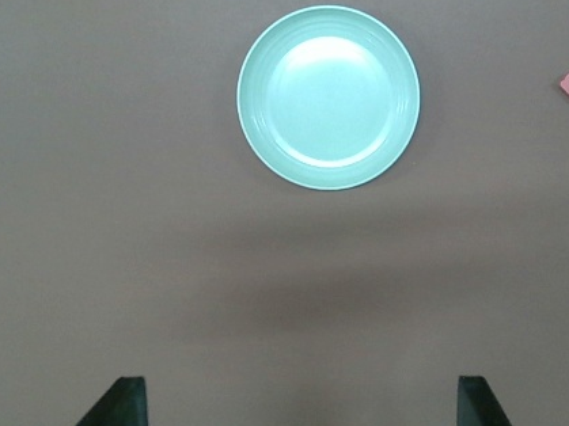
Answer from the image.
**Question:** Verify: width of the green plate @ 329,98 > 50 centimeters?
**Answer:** no

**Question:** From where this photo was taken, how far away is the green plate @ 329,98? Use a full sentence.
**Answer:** The camera is separated from the green plate @ 329,98 by 58.4 centimeters.

